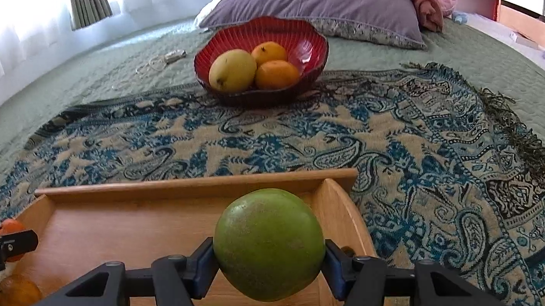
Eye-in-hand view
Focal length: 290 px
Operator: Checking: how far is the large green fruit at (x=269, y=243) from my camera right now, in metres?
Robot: approximately 0.109 m
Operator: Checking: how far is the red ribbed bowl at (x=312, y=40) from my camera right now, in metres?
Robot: approximately 0.435 m
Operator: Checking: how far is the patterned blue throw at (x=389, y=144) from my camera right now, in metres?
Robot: approximately 0.303 m
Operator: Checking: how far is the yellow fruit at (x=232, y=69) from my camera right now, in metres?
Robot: approximately 0.391 m
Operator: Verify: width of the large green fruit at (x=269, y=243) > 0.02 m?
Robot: yes
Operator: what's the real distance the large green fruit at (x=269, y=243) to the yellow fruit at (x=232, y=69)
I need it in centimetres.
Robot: approximately 33.7 cm
